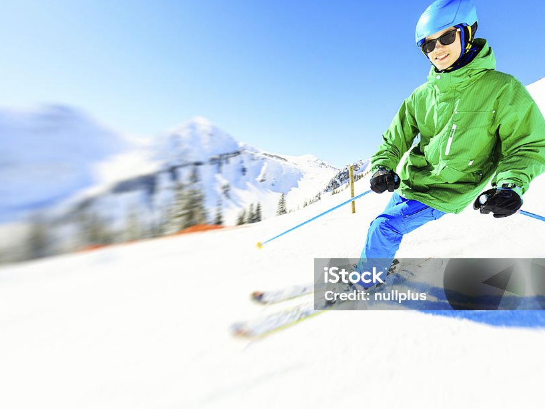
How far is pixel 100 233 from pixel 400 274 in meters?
4.69

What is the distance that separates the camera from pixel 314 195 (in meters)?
19.4

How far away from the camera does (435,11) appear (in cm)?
180

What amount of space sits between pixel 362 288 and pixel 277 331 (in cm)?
79

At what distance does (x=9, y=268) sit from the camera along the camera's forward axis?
279 centimetres

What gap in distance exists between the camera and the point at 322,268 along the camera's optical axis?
257 centimetres

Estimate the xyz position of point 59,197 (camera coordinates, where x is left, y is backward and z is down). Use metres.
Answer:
(3.67, -4.32, -0.12)

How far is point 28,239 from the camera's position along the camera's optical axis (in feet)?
11.1

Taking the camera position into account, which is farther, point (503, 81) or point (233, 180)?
point (233, 180)

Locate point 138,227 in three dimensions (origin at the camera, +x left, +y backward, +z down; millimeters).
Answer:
(2718, -5199, 462)

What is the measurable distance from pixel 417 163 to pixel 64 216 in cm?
508

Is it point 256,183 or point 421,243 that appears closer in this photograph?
point 421,243

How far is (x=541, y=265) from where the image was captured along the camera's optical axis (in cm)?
217

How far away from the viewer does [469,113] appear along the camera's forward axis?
1.89 m

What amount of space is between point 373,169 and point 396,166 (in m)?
0.18

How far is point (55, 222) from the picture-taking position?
400 cm

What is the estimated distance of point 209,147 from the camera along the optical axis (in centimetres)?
940

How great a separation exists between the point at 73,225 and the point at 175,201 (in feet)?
10.3

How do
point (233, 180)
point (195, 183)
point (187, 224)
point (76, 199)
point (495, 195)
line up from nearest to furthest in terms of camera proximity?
point (495, 195) < point (76, 199) < point (187, 224) < point (195, 183) < point (233, 180)

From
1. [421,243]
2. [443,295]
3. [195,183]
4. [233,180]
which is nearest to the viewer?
[443,295]

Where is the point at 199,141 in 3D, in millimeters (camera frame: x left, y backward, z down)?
(2568, -9116, -2157)

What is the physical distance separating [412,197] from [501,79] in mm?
881
